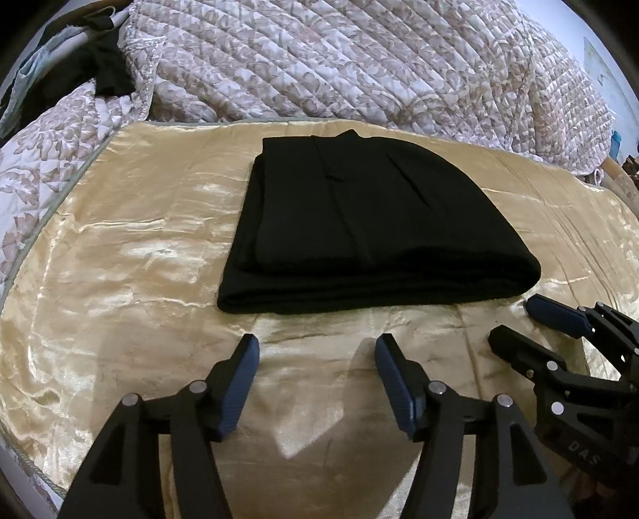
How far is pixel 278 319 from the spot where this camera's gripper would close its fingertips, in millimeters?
22

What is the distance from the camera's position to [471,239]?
0.123 meters

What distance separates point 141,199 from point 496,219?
324mm

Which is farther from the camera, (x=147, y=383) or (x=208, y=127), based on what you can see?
(x=208, y=127)

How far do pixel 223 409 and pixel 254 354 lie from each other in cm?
4.0

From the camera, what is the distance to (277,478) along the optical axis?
0.076 meters

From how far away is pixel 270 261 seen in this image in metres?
0.123

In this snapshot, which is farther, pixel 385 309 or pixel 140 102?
pixel 140 102

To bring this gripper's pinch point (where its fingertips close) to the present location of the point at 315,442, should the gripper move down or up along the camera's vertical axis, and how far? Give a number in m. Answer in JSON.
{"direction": "down", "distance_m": 0.039}

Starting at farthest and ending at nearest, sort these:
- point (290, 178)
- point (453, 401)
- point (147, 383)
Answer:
point (290, 178), point (147, 383), point (453, 401)

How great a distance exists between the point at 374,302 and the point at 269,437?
88mm

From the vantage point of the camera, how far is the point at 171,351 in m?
0.112

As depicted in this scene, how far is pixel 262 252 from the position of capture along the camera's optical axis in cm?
12.4

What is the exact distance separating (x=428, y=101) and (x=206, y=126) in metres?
0.389

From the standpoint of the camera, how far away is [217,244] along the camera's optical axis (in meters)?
0.174

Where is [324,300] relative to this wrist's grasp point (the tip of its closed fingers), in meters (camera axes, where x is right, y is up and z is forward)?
(0.005, 0.020, 0.001)

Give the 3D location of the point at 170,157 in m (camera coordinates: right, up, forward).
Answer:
(-0.187, 0.150, 0.250)

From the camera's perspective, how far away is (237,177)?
233 millimetres

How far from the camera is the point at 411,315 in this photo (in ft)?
0.427

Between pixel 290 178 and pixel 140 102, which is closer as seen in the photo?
pixel 290 178

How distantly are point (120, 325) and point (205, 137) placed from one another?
289 millimetres

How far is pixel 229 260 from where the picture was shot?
15.0 centimetres

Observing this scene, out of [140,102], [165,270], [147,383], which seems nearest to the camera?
[147,383]

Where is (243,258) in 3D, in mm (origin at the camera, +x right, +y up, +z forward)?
(-41, 9, 136)

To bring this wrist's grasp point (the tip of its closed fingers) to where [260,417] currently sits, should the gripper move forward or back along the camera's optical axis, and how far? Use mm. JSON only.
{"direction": "back", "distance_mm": 36}

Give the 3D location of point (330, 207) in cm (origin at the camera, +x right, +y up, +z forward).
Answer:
(0.9, 4.2, 15.2)

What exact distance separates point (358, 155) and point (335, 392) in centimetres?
19.3
